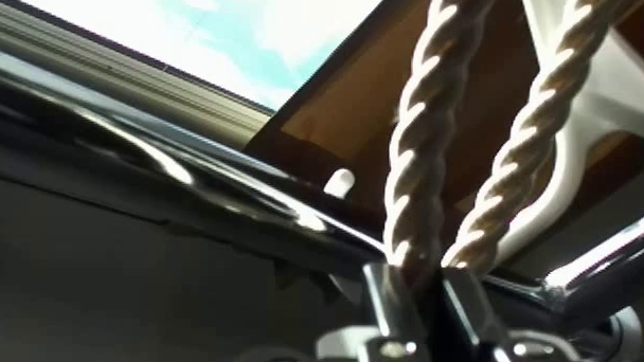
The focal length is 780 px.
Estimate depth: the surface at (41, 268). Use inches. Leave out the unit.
45.3
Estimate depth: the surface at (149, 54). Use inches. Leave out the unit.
45.6
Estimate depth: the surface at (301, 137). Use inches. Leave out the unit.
38.8
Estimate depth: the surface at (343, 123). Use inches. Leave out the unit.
38.4
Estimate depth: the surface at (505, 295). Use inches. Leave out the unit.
11.4
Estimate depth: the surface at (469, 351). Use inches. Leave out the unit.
5.4
